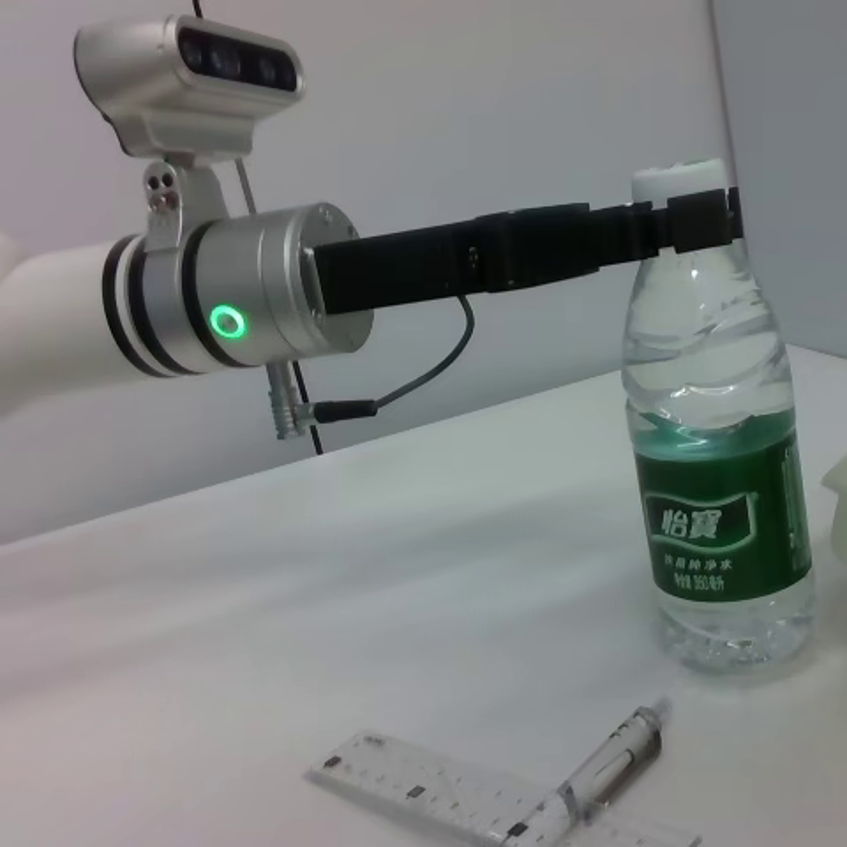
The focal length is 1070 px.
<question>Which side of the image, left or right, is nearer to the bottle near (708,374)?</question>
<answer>right</answer>
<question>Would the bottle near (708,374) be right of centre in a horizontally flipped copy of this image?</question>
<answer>no</answer>
